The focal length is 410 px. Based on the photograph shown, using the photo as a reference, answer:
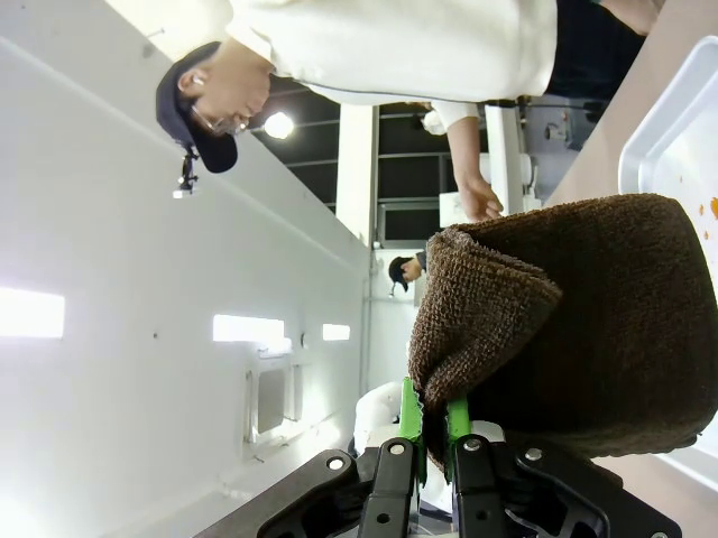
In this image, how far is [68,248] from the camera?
147.6 cm

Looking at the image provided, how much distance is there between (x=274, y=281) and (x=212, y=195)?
1.092 m

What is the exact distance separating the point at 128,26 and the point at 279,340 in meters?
2.700

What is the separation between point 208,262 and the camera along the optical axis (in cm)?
254.2

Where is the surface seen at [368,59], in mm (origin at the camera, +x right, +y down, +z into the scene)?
(26, -367, 610)

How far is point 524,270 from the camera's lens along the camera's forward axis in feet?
0.382

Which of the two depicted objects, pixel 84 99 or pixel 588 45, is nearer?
pixel 588 45

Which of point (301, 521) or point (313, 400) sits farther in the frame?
point (313, 400)

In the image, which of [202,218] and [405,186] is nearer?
[202,218]

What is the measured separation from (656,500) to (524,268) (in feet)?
1.380

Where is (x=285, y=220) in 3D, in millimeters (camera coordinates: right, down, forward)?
(-616, -563, 3679)

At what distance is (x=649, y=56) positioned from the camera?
1.075 ft

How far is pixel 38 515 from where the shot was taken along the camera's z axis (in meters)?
1.120

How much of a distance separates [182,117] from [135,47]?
5.408 feet

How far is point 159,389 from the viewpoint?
80.57 inches

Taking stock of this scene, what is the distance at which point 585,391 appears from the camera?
0.124 metres

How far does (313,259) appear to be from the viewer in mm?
4349

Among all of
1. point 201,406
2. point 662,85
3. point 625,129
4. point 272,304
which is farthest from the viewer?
point 272,304

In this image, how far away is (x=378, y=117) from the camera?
7.073 metres

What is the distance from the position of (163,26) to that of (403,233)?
4.807 meters

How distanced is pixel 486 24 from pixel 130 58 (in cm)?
198.7

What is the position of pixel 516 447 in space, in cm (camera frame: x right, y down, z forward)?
(4.3, 4.4, 9.6)

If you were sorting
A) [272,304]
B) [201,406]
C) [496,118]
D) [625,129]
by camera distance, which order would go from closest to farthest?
[625,129] < [496,118] < [201,406] < [272,304]
